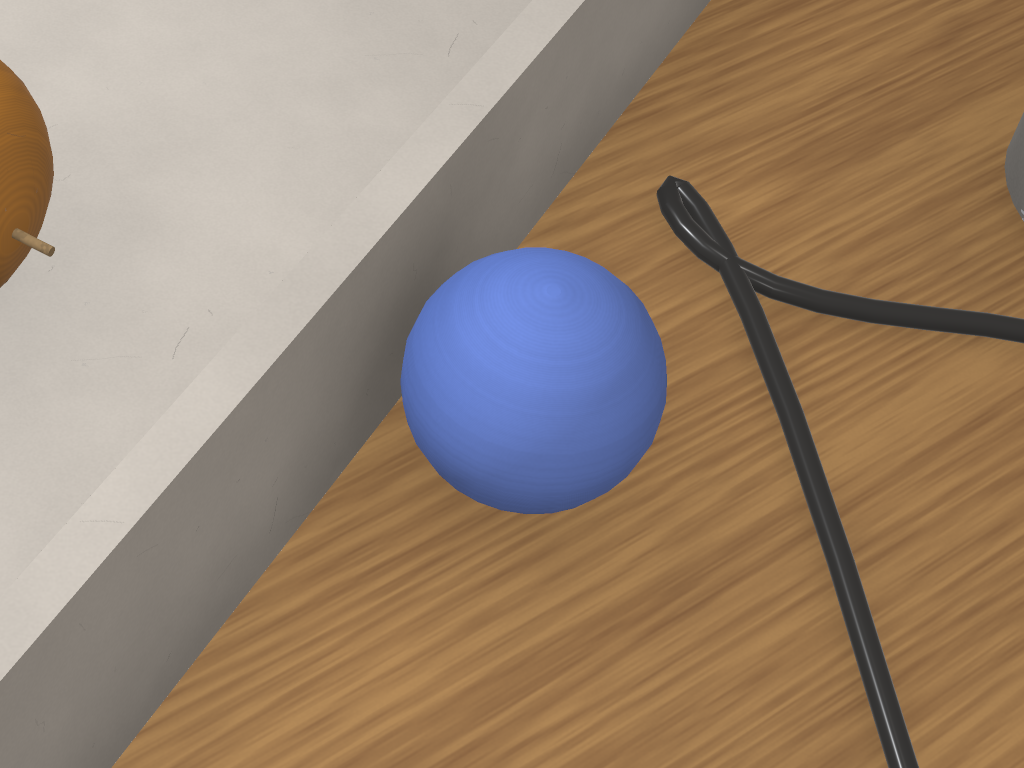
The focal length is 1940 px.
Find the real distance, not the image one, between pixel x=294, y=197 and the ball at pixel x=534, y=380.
Approximately 12.5 cm.

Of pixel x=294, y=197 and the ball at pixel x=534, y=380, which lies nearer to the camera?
The ball at pixel x=534, y=380.

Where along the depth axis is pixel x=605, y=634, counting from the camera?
Approximately 44.2 cm.

